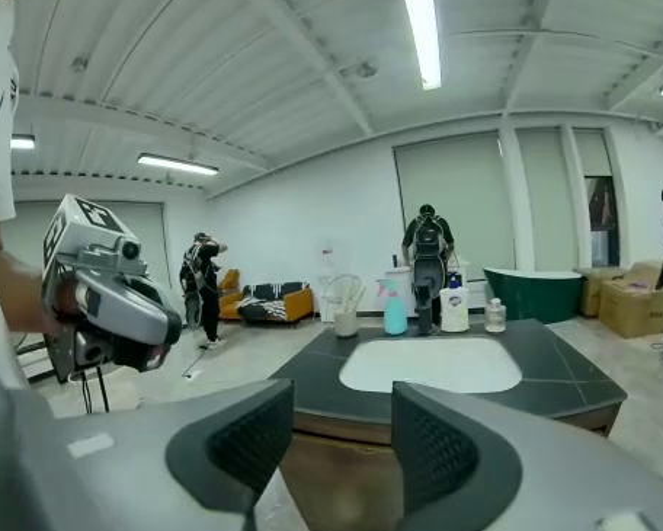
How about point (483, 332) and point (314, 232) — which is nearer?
point (483, 332)

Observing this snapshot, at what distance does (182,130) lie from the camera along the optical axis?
2350 millimetres

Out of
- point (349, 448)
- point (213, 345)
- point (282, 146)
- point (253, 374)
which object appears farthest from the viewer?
point (282, 146)

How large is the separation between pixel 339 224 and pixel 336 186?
63.2 cm

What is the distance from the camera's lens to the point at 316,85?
2.083m

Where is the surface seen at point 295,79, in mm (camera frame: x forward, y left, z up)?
(1950, 397, 1964)

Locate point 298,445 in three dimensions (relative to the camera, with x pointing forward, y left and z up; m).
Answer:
(0.438, 0.086, -0.438)

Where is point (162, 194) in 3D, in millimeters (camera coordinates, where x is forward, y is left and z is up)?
(3922, 3532, 1520)

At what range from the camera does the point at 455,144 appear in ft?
9.170

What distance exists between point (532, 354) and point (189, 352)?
355.9 cm

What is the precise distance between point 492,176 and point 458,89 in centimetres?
129.4

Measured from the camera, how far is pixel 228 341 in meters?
3.071

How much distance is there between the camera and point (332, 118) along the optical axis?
2.826 meters

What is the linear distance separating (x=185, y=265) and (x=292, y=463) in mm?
2848

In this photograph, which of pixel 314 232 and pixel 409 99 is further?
pixel 314 232

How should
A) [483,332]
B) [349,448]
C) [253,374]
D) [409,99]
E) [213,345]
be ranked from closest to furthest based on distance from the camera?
1. [349,448]
2. [483,332]
3. [253,374]
4. [409,99]
5. [213,345]

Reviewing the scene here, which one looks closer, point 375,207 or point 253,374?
point 253,374

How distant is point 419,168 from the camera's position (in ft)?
10.034

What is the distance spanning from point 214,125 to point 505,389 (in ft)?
11.692

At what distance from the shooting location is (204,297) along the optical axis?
265.3cm

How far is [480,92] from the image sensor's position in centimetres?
207.6

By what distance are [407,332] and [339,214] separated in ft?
9.881

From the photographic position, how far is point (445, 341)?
0.622m
